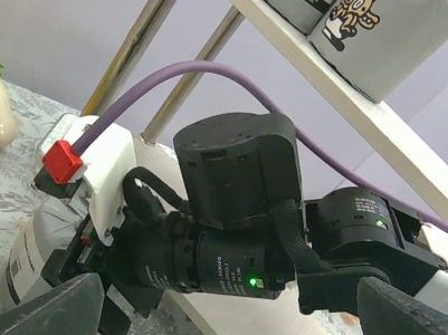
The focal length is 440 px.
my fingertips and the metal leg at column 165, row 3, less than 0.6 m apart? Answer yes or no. Yes
